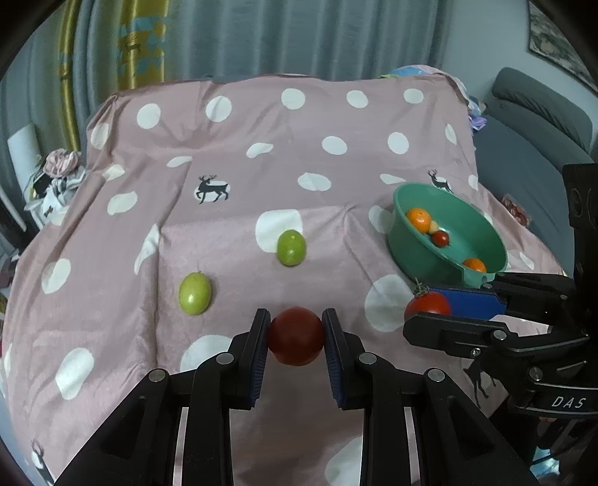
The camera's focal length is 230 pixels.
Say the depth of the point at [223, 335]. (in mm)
The distance between the lens and the point at [223, 335] is 216 millimeters.

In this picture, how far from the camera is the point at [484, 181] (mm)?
The z-distance from the camera to the point at [484, 181] is 559 millimeters.

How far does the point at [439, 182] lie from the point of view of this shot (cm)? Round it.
From the viewpoint of this photo, the point at [439, 182] is 55 centimeters away.

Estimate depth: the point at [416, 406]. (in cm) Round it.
The camera sees the point at [416, 406] at a depth of 6 centimeters.

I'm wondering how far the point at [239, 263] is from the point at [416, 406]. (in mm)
The point at [416, 406] and the point at [239, 263] are 254 millimeters apart.

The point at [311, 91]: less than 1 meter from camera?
Yep

